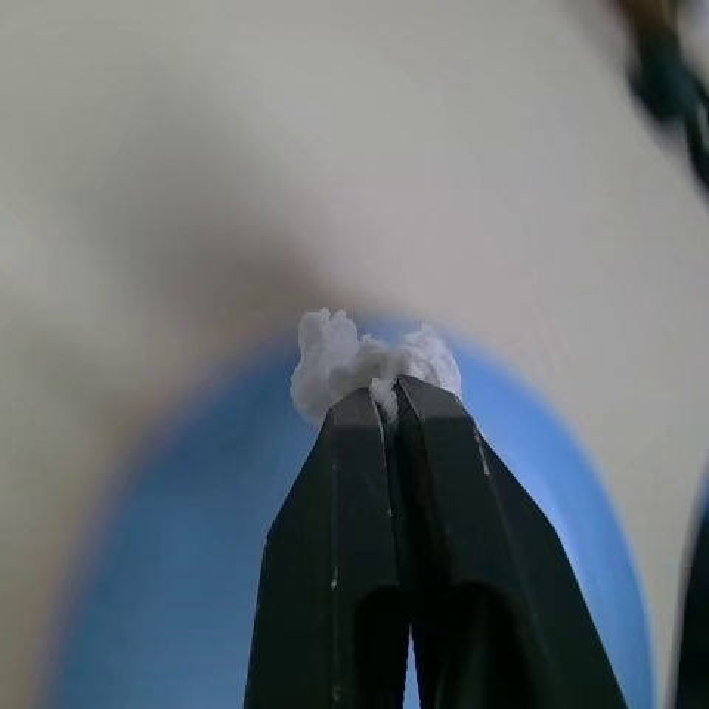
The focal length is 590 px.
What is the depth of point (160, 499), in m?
0.145
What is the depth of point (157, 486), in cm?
14.7
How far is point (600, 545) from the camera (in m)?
0.223
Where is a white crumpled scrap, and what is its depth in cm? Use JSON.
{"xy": [352, 359], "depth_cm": 11.0}
